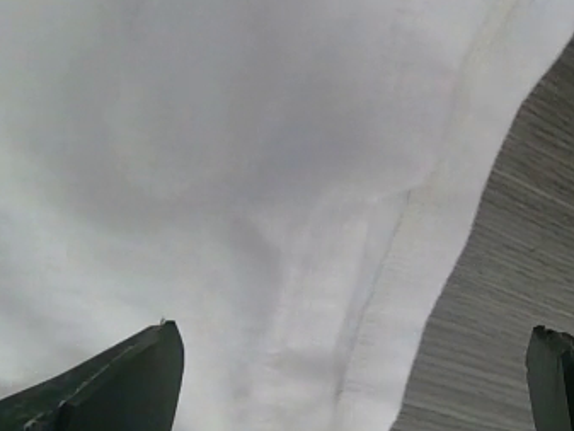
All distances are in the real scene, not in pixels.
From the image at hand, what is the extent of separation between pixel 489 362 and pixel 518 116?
0.09m

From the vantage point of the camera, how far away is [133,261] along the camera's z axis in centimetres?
19.9

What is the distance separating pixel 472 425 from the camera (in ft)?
0.83

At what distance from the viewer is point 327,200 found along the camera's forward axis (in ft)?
0.68

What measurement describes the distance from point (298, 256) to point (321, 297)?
1.7 centimetres

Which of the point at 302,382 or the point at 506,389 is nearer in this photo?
the point at 302,382

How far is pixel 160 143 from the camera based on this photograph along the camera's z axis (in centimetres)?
19.1

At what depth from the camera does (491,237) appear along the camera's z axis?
22.8 centimetres

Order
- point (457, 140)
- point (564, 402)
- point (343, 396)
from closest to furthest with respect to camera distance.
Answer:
point (564, 402)
point (457, 140)
point (343, 396)

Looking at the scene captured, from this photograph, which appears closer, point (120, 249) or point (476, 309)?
point (120, 249)

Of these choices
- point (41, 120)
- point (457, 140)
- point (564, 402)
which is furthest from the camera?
point (457, 140)

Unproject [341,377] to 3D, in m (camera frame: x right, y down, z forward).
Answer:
(0.019, 0.057, 0.231)

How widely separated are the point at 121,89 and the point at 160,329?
72mm

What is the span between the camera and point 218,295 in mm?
209

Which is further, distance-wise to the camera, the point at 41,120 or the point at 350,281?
the point at 350,281

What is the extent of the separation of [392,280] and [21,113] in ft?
0.40

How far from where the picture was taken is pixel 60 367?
203 millimetres

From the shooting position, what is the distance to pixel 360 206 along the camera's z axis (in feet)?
0.69

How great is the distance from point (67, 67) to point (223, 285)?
0.07 m

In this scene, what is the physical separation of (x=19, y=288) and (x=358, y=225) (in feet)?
0.33

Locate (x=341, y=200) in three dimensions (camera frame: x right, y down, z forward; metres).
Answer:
(0.017, -0.005, 0.209)

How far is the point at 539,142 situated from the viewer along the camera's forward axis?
8.71 inches

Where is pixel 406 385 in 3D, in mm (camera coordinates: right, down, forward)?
(44, 63, 239)
